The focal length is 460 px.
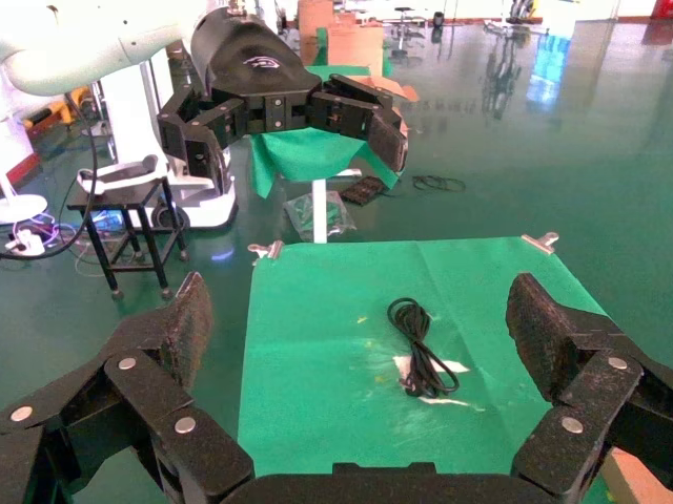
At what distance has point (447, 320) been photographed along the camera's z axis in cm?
72.7

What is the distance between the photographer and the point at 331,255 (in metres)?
0.875

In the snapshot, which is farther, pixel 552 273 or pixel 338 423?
pixel 552 273

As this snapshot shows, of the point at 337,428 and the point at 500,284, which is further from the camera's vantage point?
the point at 500,284

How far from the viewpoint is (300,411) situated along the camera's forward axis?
1.911 feet

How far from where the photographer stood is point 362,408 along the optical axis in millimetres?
585

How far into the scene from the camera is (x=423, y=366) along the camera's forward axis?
0.624 metres

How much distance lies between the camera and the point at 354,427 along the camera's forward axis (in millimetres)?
561

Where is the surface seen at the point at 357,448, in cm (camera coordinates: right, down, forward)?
(2.4, 23.3, 53.8)

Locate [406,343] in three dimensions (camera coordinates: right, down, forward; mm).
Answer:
(103, 137, 682)

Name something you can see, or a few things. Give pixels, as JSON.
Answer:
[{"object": "looped power cord", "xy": [420, 357]}]

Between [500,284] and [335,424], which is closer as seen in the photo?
[335,424]

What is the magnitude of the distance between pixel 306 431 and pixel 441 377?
200mm

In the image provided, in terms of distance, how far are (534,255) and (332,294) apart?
0.411 m

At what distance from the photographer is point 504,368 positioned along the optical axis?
0.644 meters

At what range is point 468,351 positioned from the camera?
2.201ft

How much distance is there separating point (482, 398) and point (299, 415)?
9.42 inches

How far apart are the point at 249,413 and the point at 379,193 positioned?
2.131m
